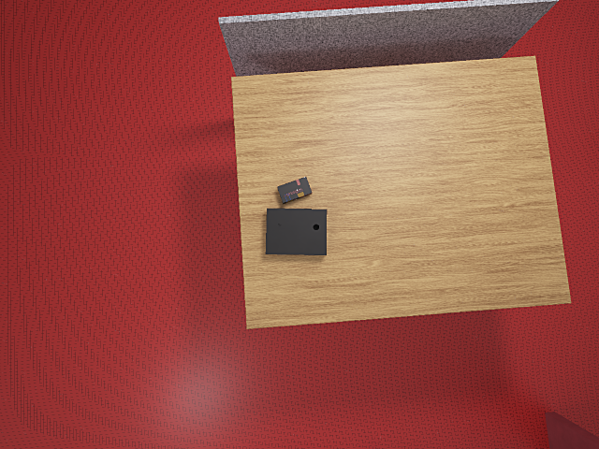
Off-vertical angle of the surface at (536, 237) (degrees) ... 90
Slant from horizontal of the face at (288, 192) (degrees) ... 0
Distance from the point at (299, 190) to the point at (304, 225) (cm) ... 11.5
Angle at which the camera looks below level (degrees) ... 84
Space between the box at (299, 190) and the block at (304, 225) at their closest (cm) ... 1.7
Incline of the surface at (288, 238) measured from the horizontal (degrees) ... 0
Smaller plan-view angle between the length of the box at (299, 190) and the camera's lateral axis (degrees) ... 20
